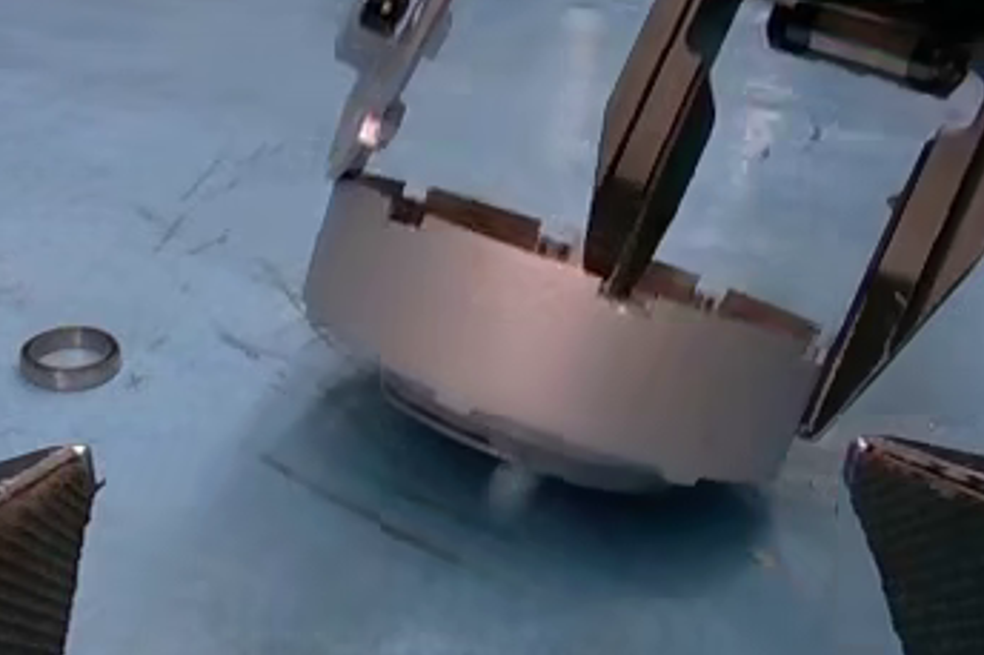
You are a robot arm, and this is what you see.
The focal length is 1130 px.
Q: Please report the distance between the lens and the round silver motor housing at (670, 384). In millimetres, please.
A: The camera is 176 mm from the round silver motor housing at (670, 384).
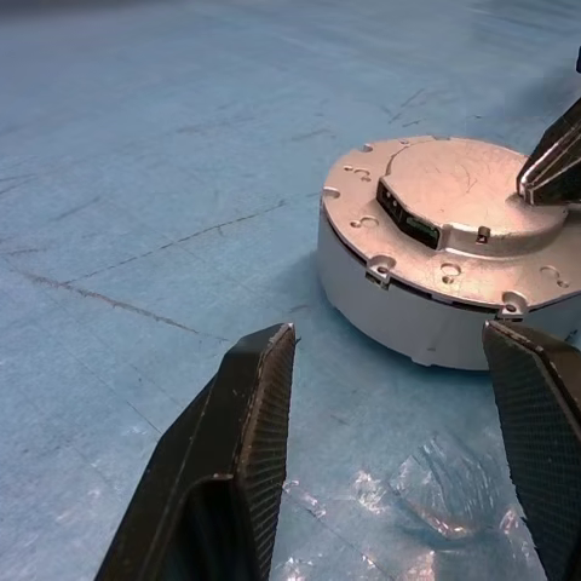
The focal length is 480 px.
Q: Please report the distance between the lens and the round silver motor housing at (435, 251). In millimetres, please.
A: The camera is 135 mm from the round silver motor housing at (435, 251).
